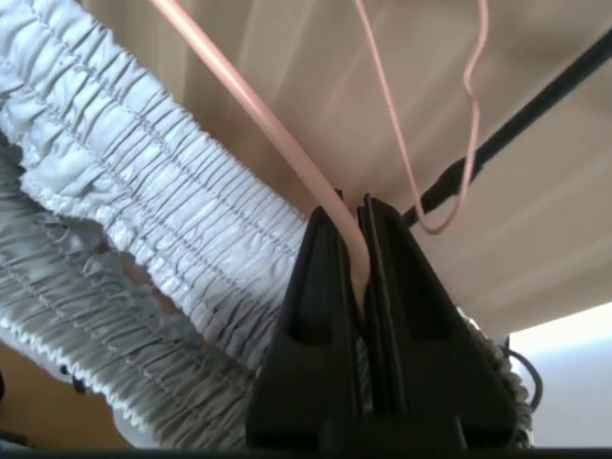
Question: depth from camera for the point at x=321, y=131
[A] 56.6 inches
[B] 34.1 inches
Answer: B

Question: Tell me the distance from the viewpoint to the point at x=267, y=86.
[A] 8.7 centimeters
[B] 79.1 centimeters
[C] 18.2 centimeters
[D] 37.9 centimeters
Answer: B

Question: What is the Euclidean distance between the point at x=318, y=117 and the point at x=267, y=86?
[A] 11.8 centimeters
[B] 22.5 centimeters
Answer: A

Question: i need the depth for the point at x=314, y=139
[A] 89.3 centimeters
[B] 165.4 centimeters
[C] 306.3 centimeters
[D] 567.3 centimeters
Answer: A

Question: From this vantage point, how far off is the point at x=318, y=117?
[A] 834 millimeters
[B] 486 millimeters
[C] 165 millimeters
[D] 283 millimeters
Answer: A

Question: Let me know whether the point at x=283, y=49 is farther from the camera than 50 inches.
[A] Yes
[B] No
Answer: B

